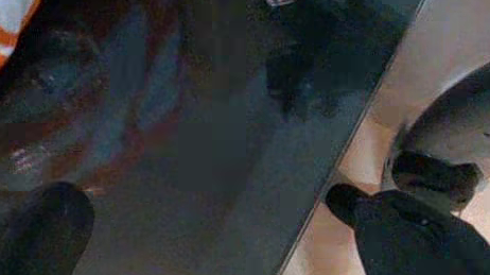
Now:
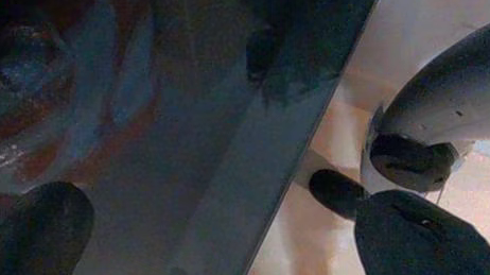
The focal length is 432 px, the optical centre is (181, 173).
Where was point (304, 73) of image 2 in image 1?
[333, 89]
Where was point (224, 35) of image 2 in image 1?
[254, 48]
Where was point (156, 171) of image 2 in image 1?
[181, 178]
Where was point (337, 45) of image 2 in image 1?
[367, 62]
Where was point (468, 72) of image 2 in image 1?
out of view
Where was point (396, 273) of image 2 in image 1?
on the gripper
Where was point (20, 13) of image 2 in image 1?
[57, 18]
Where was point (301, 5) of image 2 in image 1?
[332, 22]
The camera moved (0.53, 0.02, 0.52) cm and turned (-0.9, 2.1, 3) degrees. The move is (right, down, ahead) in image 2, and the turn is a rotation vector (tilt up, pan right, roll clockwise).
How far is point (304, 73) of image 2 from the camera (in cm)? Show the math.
In image 1: (333, 89)
Lens distortion: small
Without the rotation = (333, 89) rotated by (0.9, -2.1, -3) degrees = (311, 76)
Disparity in x = 311 - 304 = 7 px, too small to triangulate
Depth by eye ≈ 25.3 cm
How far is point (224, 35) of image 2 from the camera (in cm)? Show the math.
In image 1: (254, 48)
Lens distortion: small
Without the rotation = (254, 48) rotated by (0.9, -2.1, -3) degrees = (231, 38)
Disparity in x = 231 - 224 = 7 px, too small to triangulate
Depth by eye ≈ 26.1 cm
